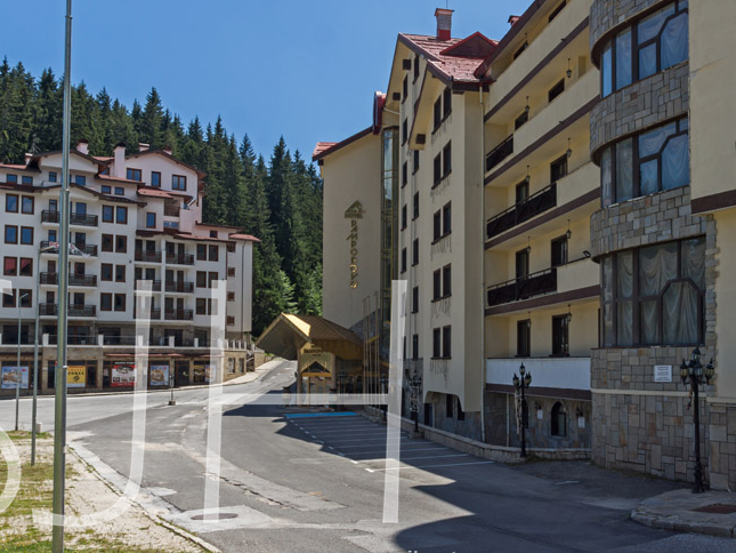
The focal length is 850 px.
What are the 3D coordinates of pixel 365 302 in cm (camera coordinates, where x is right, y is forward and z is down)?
(-14, 6003, 181)

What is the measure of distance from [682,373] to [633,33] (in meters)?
8.61

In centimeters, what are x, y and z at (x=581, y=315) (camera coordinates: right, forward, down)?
(706, 2775, 130)

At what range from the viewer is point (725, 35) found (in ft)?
55.7

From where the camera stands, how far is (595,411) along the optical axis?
21.2 m

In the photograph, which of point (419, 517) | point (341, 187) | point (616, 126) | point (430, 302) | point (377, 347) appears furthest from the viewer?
point (341, 187)

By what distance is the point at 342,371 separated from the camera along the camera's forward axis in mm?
61039

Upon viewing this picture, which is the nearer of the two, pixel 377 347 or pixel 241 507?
pixel 241 507

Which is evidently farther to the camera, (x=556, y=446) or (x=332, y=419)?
(x=332, y=419)

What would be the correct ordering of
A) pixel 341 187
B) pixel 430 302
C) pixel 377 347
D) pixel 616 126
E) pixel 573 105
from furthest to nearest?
1. pixel 341 187
2. pixel 377 347
3. pixel 430 302
4. pixel 573 105
5. pixel 616 126

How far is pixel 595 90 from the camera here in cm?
2475

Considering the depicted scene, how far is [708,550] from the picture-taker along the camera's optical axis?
1173cm

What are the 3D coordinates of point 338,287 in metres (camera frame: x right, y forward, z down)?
(-2.20, 64.09, 0.81)

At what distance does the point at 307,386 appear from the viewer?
6169cm

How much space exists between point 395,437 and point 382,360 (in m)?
16.0

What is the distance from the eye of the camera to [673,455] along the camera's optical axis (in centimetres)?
1827

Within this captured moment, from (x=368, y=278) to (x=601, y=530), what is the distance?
48044 millimetres

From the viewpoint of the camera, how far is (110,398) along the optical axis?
2685 inches

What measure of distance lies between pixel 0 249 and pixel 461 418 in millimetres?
55631

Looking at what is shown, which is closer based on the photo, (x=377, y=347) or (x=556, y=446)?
(x=556, y=446)

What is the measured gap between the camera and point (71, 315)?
80.7 metres

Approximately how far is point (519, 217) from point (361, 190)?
3277 centimetres

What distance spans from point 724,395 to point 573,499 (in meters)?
3.69
